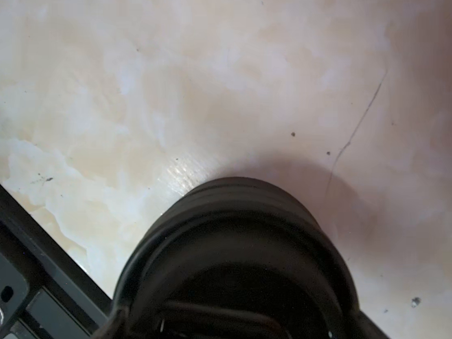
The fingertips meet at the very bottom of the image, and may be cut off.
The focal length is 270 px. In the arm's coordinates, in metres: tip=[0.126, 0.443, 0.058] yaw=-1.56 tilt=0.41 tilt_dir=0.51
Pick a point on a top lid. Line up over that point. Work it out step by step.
Top lid: at (236, 285)
Spot straight below the gripper: (232, 326)
Error right in the image ~ 0.004 m
Error up in the image ~ 0.020 m
Image right, in the arm's axes = (cos(yaw), sin(yaw)) = (cos(-1.56), sin(-1.56)) = (0.011, -1.000)
Image up, in the arm's axes = (-sin(yaw), cos(yaw)) = (1.000, 0.011)
Move = error right * image right + error up * image up = 0.004 * (0.011, -1.000) + 0.020 * (1.000, 0.011) = (0.020, -0.004) m
Goal = tip + move = (0.126, 0.443) + (0.020, -0.004) = (0.146, 0.439) m
Length of the move = sqrt(0.020**2 + (-0.004)**2) = 0.02040 m
Lined up before the move (within 0.02 m)? 0.02040 >= 0.02, so no
